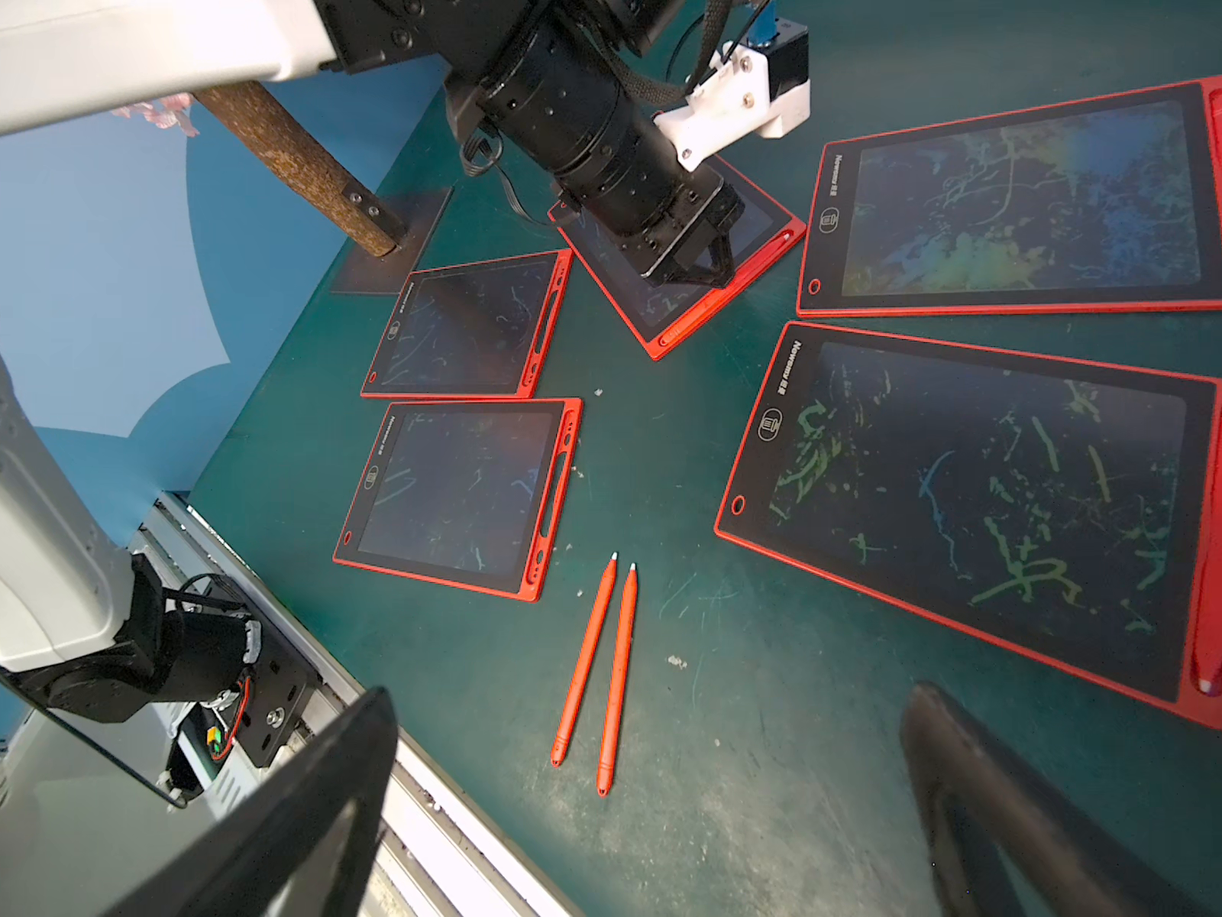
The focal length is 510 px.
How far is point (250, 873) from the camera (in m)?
0.063
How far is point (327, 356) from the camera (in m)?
0.594
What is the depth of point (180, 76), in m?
0.197
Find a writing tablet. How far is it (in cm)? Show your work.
Pixel: (1026, 494)
Opposite edges: (968, 633), (1059, 359)
Apparent size = √((1059 − 968)² + (633 − 359)²) = 289 px
Actual size ≈ 14.5 cm
Depth = focal length × actual size / apparent size = 510 × 14.5 / 289 = 25.6 cm
